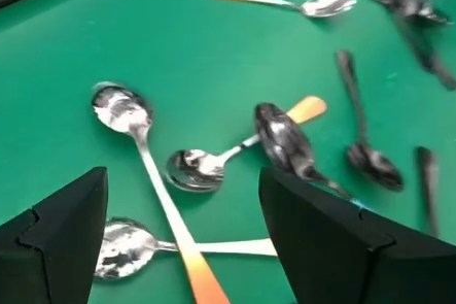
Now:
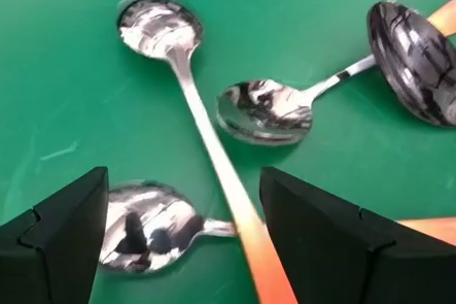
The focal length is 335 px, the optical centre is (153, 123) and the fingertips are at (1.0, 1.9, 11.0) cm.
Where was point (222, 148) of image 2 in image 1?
[168, 194]
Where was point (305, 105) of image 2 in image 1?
[219, 166]
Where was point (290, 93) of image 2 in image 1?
[210, 158]
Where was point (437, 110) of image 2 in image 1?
[293, 170]
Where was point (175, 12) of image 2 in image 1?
[131, 98]
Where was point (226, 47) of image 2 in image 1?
[168, 125]
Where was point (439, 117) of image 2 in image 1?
[294, 174]
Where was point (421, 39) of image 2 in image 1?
[283, 128]
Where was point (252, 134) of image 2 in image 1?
[187, 185]
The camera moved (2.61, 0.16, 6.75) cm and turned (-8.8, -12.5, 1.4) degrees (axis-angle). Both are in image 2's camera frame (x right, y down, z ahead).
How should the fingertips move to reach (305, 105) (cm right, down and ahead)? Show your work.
Match in image 1: (219, 166)
Lens distortion: small
Corrected for the turn = (219, 166) rotated by (8.8, 12.5, -1.4) degrees = (299, 113)
Disparity in y = 113 - 105 = 8 px, too small to triangulate
Depth ≈ 14.0 cm
Right of the camera = (x - centre x) * depth / focal length = (305 - 153) * 14.0 / 335 = 6.4 cm
Down from the camera = (y - centre y) * depth / focal length = (105 - 123) * 14.0 / 335 = -0.8 cm
From the fingertips = (right, down, depth) - fingertips = (6.4, -0.8, 14.0) - (1.0, 1.9, 11.0) = (5.4, -2.7, 3.0) cm
Is that point where the fingertips would close? no
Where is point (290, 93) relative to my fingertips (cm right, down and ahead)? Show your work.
Match in image 1: (210, 158)
Lens distortion: small, but the shift is too small to rely on once the turn is undone
Depth ≈ 14.2 cm
Right of the camera = (x - centre x) * depth / focal length = (290 - 153) * 14.2 / 335 = 5.8 cm
Down from the camera = (y - centre y) * depth / focal length = (93 - 123) * 14.2 / 335 = -1.3 cm
From the fingertips = (right, down, depth) - fingertips = (5.8, -1.3, 14.2) - (1.0, 1.9, 11.0) = (4.8, -3.2, 3.2) cm
Is that point where the fingertips would close? no
